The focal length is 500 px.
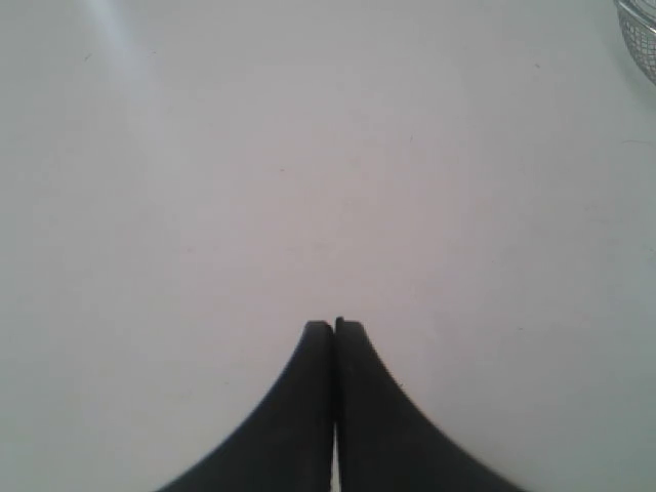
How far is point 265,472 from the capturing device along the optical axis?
2.45 inches

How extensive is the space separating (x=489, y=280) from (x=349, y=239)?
0.07 m

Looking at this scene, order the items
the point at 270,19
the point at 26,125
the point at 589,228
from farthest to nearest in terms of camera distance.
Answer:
the point at 270,19, the point at 26,125, the point at 589,228

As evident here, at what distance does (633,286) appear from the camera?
0.24 m

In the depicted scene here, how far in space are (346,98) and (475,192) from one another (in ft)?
0.40

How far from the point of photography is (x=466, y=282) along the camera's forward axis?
9.95 inches

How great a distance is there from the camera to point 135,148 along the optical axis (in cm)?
34.4

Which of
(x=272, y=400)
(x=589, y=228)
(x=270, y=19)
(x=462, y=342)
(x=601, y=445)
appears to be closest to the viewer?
(x=272, y=400)

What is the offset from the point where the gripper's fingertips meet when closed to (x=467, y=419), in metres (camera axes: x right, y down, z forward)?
(0.056, 0.049, 0.089)

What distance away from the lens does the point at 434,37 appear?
0.41 metres

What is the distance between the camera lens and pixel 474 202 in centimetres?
28.8

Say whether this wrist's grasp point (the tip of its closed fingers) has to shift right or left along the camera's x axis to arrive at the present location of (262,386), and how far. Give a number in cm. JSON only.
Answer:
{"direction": "left", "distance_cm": 3.0}

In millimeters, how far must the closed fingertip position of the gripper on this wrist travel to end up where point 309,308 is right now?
130

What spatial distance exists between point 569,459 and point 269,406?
0.17 metres

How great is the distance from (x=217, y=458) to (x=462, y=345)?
18.3 centimetres

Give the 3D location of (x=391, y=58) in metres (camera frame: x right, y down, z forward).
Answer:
(0.050, -0.127, 0.392)

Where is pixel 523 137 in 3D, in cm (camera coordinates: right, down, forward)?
(12.4, -5.4, 32.1)

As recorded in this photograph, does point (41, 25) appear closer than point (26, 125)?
No

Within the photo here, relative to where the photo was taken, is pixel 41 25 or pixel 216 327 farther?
pixel 41 25

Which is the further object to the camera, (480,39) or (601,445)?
(480,39)

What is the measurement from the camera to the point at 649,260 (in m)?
0.25

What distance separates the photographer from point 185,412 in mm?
220

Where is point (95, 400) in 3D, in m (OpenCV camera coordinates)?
(-0.103, 0.079, 0.227)

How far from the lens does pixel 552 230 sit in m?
0.27

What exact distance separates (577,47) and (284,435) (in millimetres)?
401

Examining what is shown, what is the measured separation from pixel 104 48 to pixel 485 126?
1.073 feet

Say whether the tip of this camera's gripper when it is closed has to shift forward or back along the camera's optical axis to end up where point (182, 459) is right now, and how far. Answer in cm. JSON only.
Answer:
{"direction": "forward", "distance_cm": 8.8}
